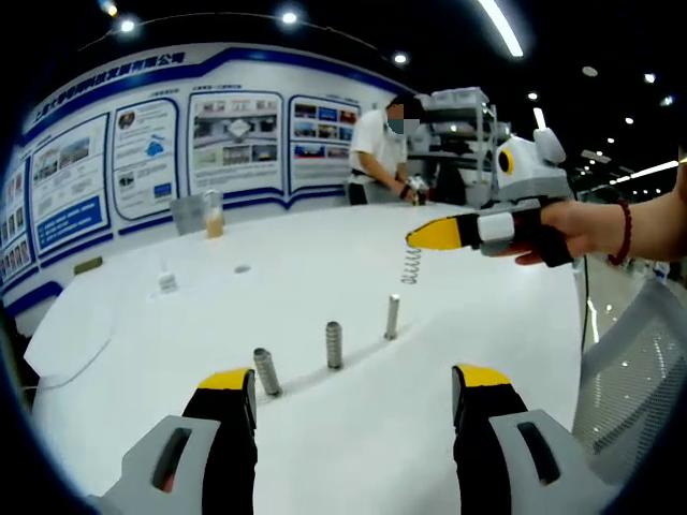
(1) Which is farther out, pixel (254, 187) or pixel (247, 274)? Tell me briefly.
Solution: Pixel (254, 187), it's more distant.
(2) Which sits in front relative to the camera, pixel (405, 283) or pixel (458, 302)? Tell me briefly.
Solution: Pixel (458, 302) is nearer the lens.
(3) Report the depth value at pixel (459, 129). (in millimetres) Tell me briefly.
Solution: It's roughly 2951 mm from the lens.
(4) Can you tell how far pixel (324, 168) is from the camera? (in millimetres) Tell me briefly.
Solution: I'd estimate 2413 mm.
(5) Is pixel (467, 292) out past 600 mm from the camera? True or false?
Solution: False.
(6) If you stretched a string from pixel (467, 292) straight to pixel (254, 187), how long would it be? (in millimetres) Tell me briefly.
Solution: That's roughly 2136 mm.
